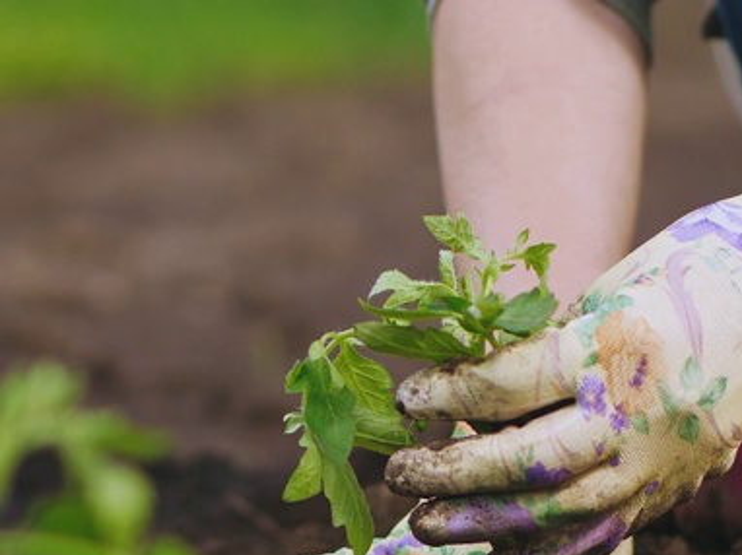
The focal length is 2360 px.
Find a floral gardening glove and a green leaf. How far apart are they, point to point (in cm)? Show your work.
Floral gardening glove: at (640, 377), depth ≈ 87.9 cm
Green leaf: at (412, 342), depth ≈ 86.0 cm
Offset in the image plane ≈ 8.4 cm
Depth offset = 87.9 - 86.0 = 1.9 cm
Distance = √(offset in the image plane² + depth offset²) = √(8.4² + 1.9²) = 8.6 cm
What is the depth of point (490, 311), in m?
0.846
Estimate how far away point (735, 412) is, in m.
0.904
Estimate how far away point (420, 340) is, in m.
0.861
